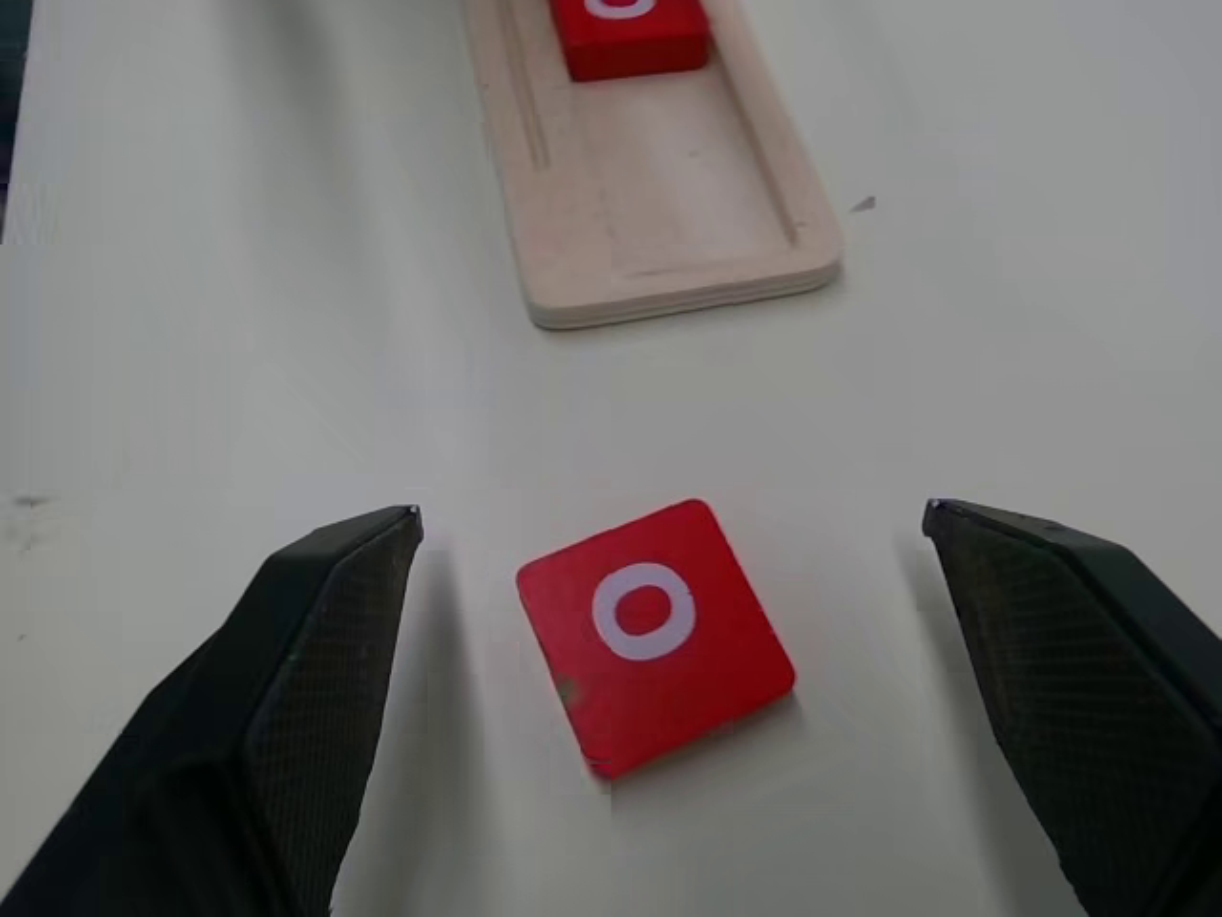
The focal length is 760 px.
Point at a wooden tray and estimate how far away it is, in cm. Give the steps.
Pixel: (663, 195)
Edge pixels: (501, 170), (788, 117)
Size in pixels = √((788 − 501)² + (170 − 117)²) = 292 px
Actual size ≈ 6.4 cm
Depth = focal length × actual size / size in pixels = 760 × 6.4 / 292 = 16.7 cm
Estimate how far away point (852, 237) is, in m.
0.154
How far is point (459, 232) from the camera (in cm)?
15.2
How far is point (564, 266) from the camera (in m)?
0.144
